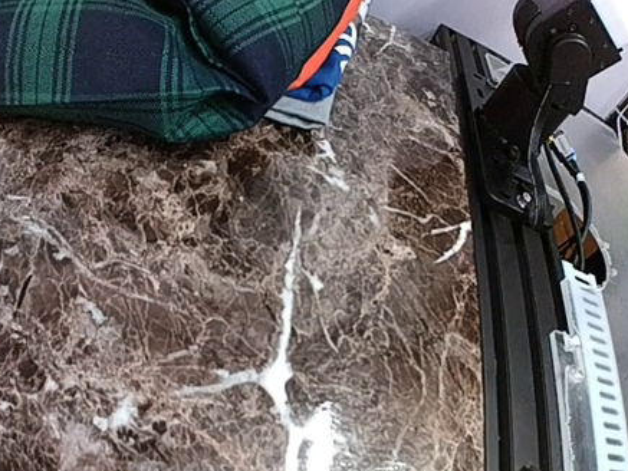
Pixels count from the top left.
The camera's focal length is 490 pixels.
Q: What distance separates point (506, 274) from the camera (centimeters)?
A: 30.8 centimeters.
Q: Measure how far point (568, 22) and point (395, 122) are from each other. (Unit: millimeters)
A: 152 millimeters.
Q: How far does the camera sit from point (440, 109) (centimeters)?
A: 40.8 centimeters.
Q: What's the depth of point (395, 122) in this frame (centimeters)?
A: 36.6 centimeters.
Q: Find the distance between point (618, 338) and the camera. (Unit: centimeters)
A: 31.6 centimeters.
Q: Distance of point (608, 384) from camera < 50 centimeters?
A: Yes.
